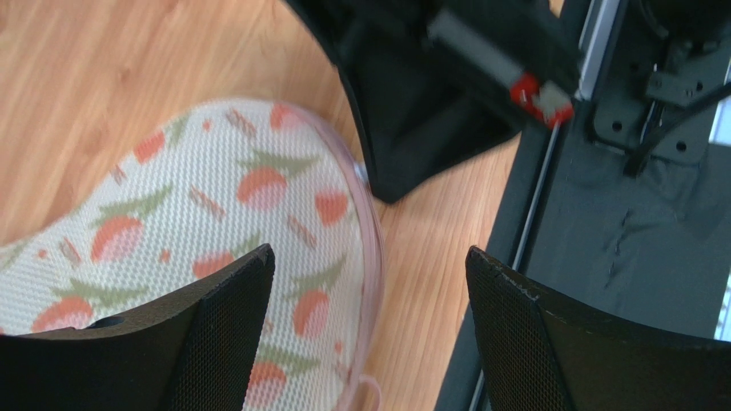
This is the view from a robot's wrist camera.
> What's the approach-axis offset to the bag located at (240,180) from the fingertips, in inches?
2.4 inches
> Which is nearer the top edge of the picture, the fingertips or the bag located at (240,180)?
the bag located at (240,180)
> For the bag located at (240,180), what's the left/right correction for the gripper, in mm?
72 millimetres left
